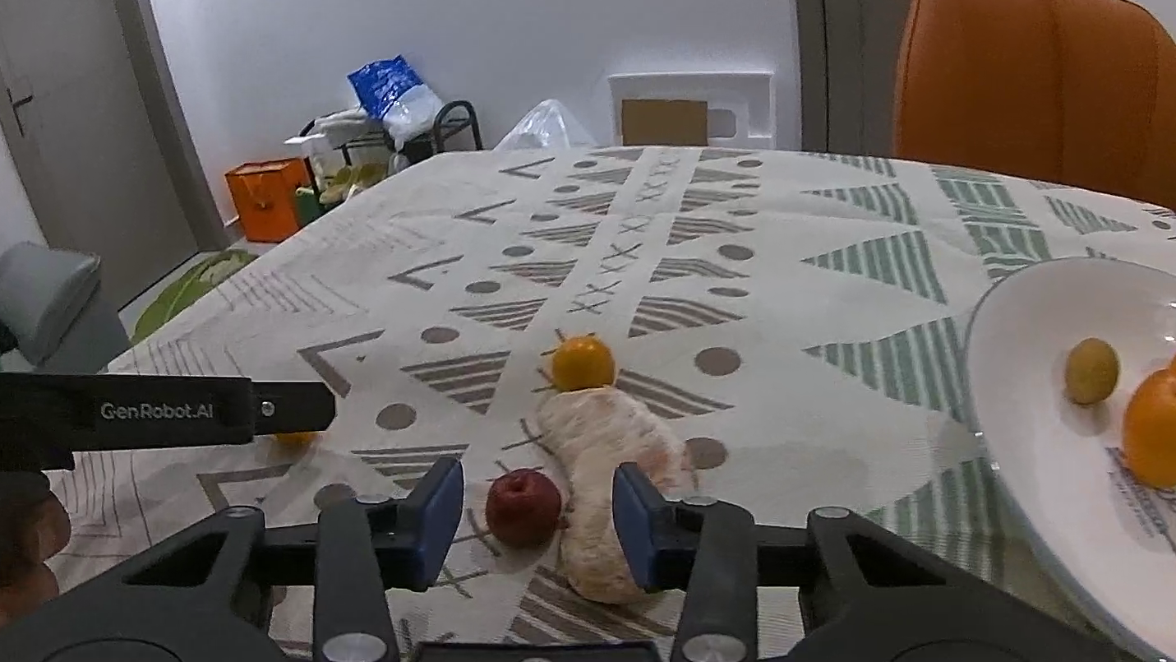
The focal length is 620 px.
Q1. Suppose a fan blew on the white plate at pixel (1012, 376) from the side that faces the centre of the picture. Which way would it get pushed, left or right?
A1. Right.

Q2. If you kept only the pixel columns with index above width / 2, would the part of the white plate at pixel (1012, 376) still be visible?
A2. Yes.

